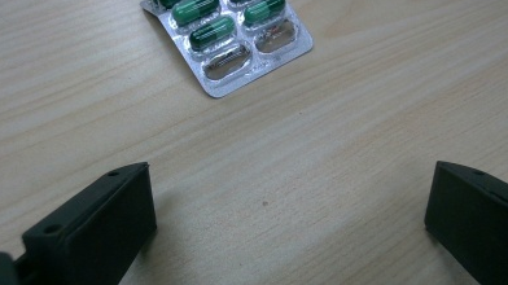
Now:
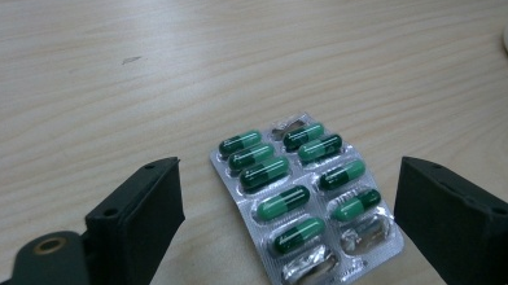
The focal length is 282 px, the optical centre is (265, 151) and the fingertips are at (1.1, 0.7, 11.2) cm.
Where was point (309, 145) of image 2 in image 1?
out of view
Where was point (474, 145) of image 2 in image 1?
out of view
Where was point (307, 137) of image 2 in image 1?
out of view
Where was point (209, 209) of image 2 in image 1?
[142, 41]
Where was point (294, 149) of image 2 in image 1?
out of view
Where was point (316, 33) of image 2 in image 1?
out of view
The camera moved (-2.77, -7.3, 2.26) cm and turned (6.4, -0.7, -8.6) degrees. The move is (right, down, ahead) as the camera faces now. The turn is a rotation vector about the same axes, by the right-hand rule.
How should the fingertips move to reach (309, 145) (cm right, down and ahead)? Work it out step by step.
In image 1: out of view, so can't triangulate
Depth ≈ 12.7 cm
Right of the camera = (x - centre x) × depth / focal length = (309 - 265) × 12.7 / 282 = 2.0 cm
Down from the camera = (y - centre y) × depth / focal length = (145 - 151) × 12.7 / 282 = -0.3 cm
From the fingertips = (right, down, depth) - fingertips = (2.0, -0.3, 12.7) - (1.1, 0.7, 11.2) = (0.9, -1.0, 1.5) cm
Would closing now pinch that exact spot? no
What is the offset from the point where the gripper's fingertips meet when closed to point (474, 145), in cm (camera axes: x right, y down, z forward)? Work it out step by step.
In image 1: out of view, so can't triangulate
Depth ≈ 15.4 cm
Right of the camera ≈ 11.6 cm
Down from the camera ≈ -0.3 cm
From the fingertips = (right, down, depth) - fingertips = (11.6, -0.3, 15.4) - (1.1, 0.7, 11.2) = (10.5, -1.0, 4.2) cm
Would closing now pinch that exact spot? no
